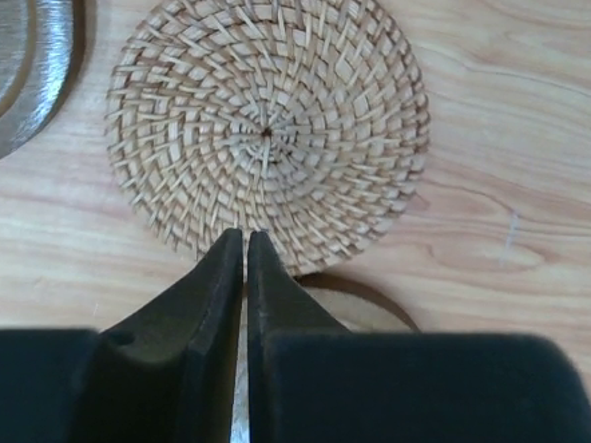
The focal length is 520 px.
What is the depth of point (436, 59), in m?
0.167
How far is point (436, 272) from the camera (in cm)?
19.7
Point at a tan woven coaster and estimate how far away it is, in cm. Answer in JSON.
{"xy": [266, 98], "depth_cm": 16.7}
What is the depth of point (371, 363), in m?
0.032
